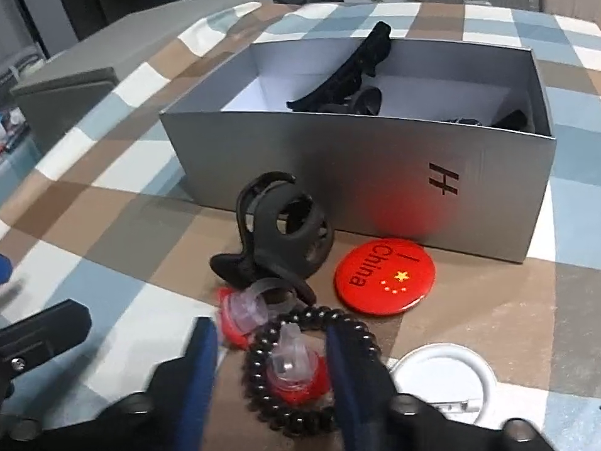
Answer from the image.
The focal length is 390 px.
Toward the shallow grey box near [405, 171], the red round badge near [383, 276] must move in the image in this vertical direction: up.
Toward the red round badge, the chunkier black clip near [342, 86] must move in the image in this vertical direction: down.
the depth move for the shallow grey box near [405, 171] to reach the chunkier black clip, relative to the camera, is farther
